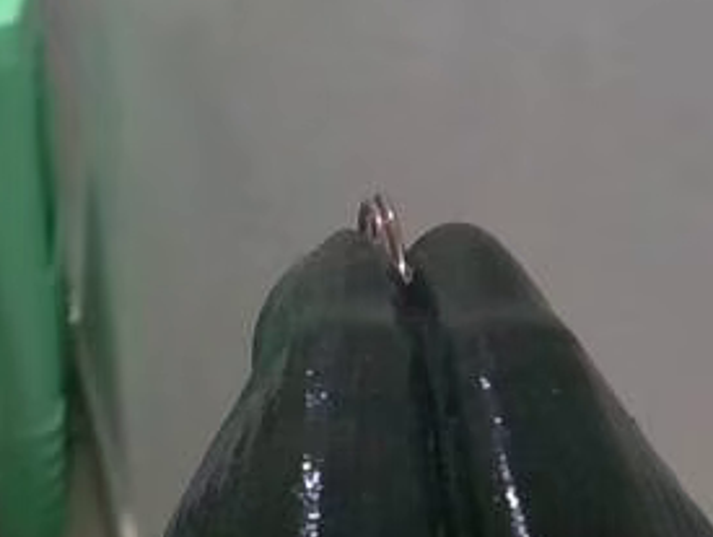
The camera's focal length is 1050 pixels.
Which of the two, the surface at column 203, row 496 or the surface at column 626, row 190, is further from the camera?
surface at column 626, row 190
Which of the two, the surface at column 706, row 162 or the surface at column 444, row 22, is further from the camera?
surface at column 444, row 22
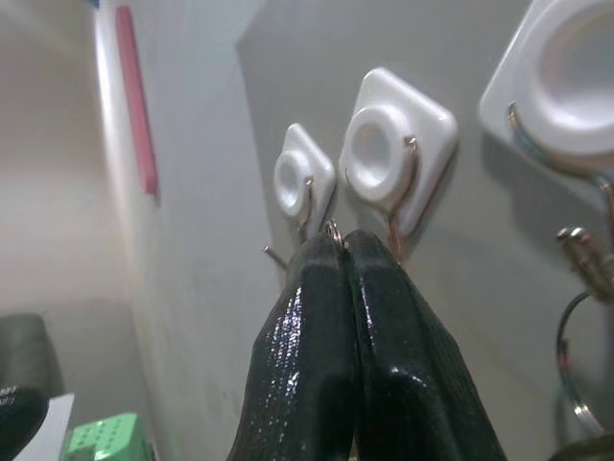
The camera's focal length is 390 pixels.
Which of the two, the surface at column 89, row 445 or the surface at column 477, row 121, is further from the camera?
surface at column 89, row 445
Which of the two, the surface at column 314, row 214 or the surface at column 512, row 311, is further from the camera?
surface at column 314, row 214
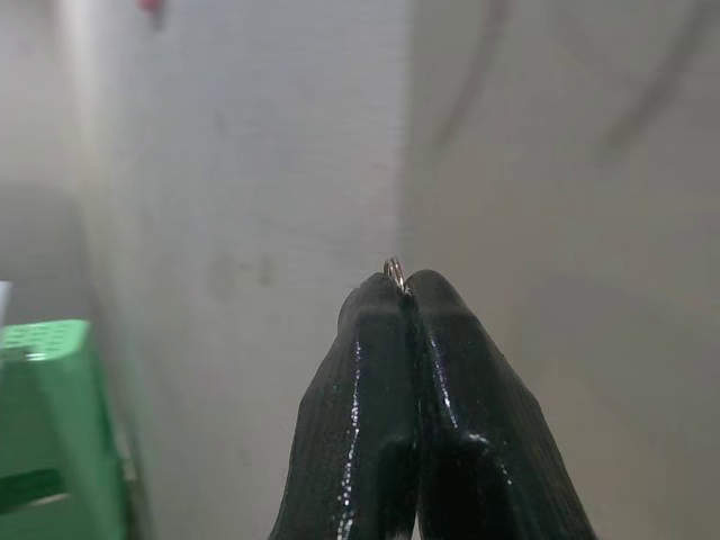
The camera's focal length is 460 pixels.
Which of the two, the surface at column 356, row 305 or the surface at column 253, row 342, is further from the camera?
surface at column 253, row 342
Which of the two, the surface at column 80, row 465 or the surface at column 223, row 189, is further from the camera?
surface at column 80, row 465
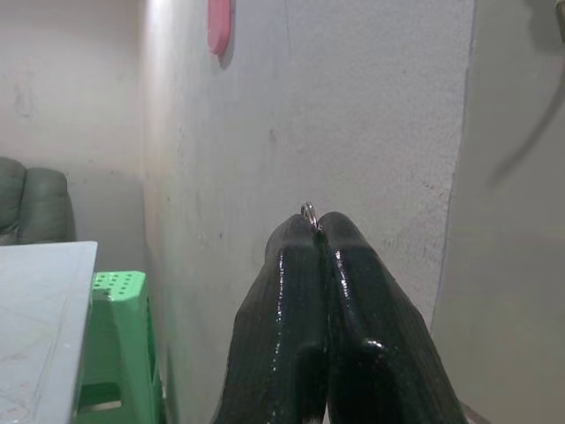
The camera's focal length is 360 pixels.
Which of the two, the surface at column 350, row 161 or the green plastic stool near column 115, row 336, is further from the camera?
green plastic stool near column 115, row 336
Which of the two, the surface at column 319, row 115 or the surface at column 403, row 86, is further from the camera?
surface at column 319, row 115
